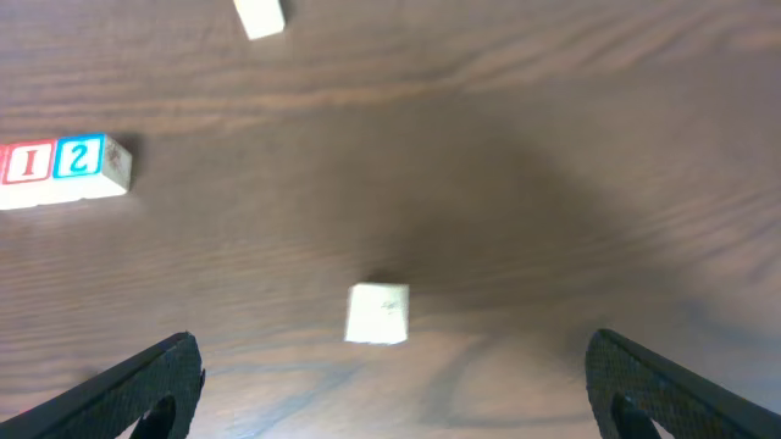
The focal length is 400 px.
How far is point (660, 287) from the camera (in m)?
0.254
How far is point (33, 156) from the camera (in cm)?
24.7
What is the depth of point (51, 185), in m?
0.247
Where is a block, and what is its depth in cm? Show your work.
Location: (378, 305)
Edge pixels: (347, 312), (406, 314)
Size in pixels = √((406 − 347)² + (314 − 312)²) = 59 px
Actual size ≈ 3.2 cm
Depth = focal length × actual size ÷ size in pixels = 400 × 3.2 ÷ 59 = 21.7 cm
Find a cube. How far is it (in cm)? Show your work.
Location: (66, 170)
Edge pixels: (60, 139), (68, 200)
Size in pixels = √((68 − 60)² + (200 − 139)²) = 62 px
Actual size ≈ 4.1 cm
Depth = focal length × actual size ÷ size in pixels = 400 × 4.1 ÷ 62 = 26.5 cm
